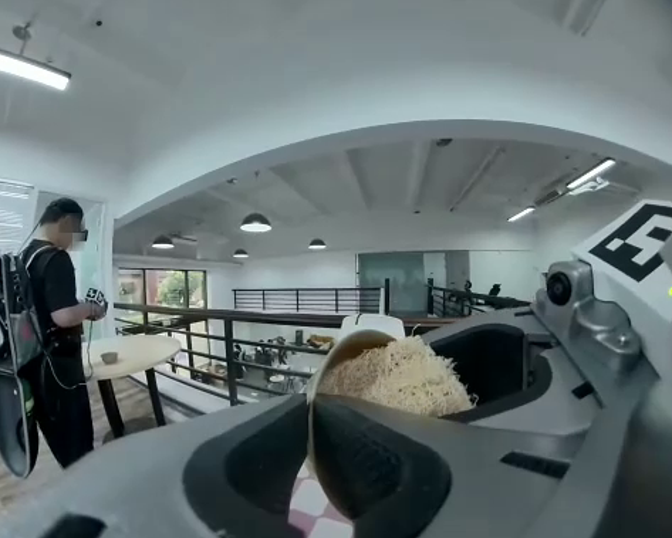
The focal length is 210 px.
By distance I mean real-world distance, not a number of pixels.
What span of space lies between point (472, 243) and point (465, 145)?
3.855 meters

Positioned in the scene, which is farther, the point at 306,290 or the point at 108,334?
the point at 306,290

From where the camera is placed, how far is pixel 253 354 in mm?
7215

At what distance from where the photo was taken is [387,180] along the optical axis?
5.223 metres

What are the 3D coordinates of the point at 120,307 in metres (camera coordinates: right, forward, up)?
(-2.824, 1.968, -0.450)

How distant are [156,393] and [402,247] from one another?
6.991m

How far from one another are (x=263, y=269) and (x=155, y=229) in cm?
402.6

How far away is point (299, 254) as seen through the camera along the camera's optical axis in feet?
24.884

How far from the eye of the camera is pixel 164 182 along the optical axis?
5.664 feet

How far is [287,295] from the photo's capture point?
25.059 ft

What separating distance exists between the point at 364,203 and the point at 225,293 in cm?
609.4

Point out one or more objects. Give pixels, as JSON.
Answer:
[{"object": "bowl", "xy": [350, 347]}, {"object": "scrubber", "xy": [401, 375]}]

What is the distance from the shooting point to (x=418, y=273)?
6919mm

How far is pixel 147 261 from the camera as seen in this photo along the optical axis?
4528 mm

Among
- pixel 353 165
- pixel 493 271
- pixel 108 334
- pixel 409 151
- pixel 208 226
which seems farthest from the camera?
pixel 493 271

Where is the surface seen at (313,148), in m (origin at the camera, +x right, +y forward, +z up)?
(-0.142, 1.420, 0.855)

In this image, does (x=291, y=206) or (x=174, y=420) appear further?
(x=291, y=206)

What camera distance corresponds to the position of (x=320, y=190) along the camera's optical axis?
5640mm
